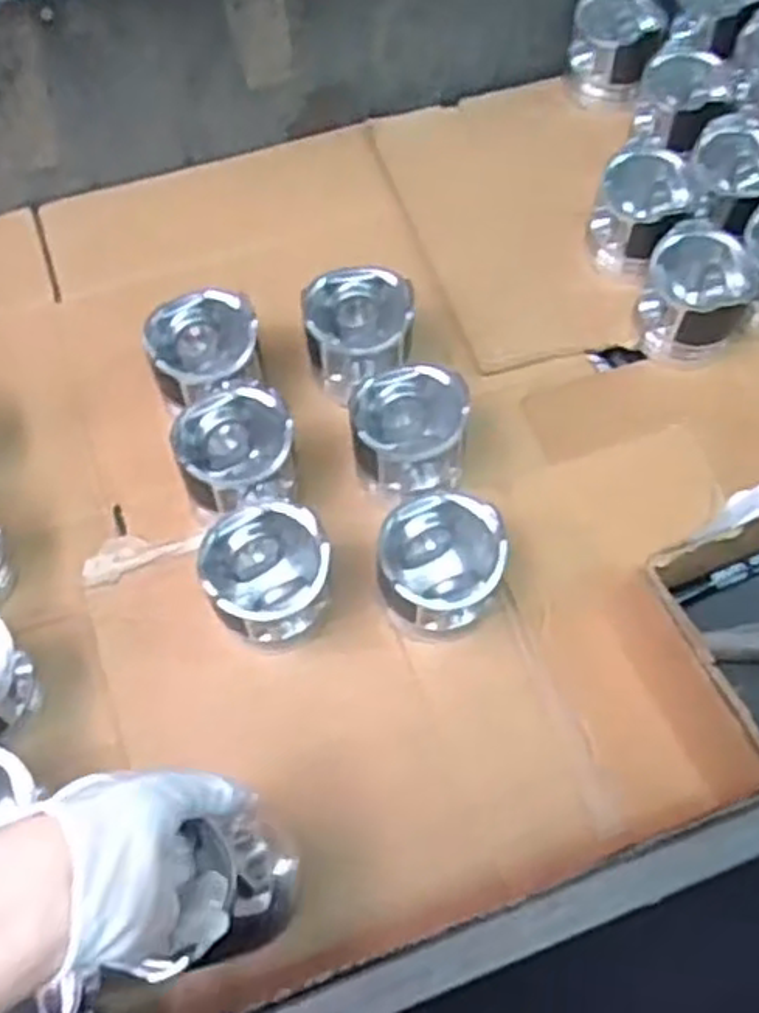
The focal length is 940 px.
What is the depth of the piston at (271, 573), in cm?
64.1
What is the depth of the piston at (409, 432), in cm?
69.2
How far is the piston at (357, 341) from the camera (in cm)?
73.4
